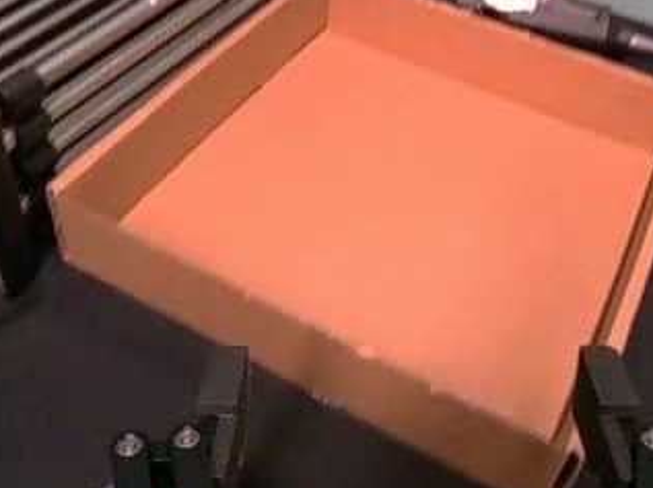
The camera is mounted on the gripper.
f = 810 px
<question>how wide the brown box located at (402,196) is? Round it.</question>
<answer>20 centimetres</answer>
